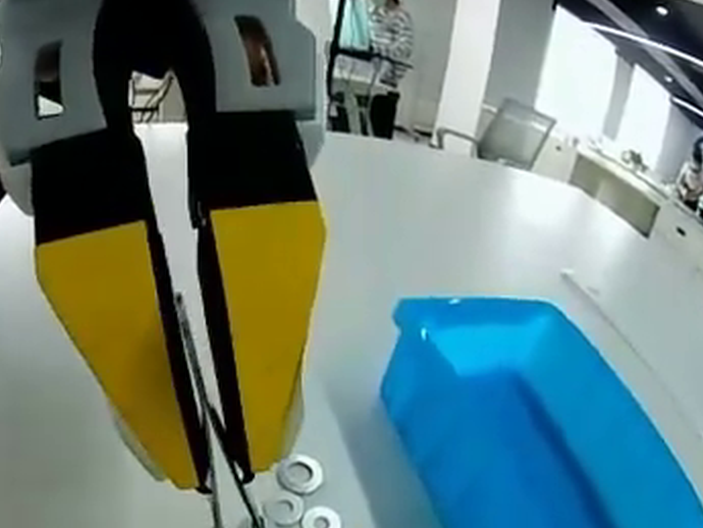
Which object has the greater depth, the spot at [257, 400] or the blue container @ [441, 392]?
blue container @ [441, 392]
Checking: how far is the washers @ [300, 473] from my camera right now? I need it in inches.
6.4
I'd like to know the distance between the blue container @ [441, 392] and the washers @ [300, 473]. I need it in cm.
6.7
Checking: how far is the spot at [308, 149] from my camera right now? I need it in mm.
91
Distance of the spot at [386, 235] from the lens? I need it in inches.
15.5
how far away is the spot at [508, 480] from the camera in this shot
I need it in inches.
5.0
